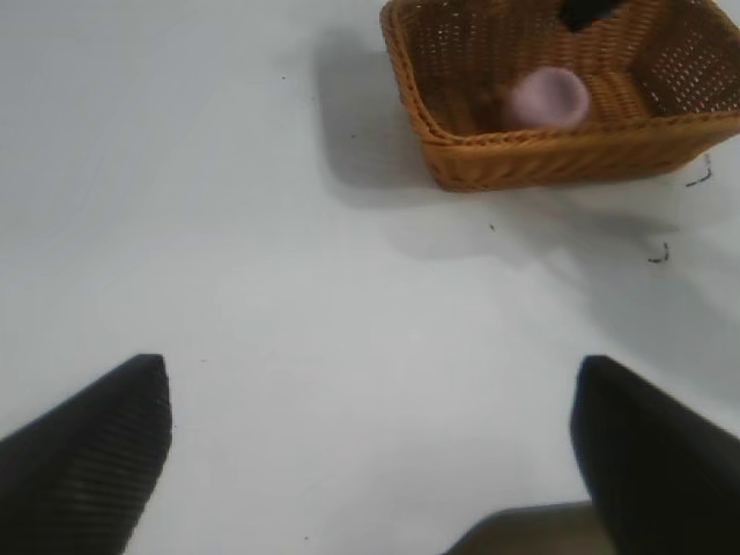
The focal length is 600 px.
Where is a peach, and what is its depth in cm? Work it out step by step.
Pixel: (546, 97)
Opposite edges: (509, 97), (589, 97)
Size in the image = 589 - 509 = 80 px
Actual size ≈ 5.6 cm
Distance = focal length × actual size / size in the image = 600 × 5.6 / 80 = 42.0 cm
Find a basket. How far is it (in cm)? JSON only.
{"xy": [544, 156], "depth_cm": 39.4}
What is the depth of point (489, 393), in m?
0.351
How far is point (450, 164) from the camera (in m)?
0.393
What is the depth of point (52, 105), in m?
0.484
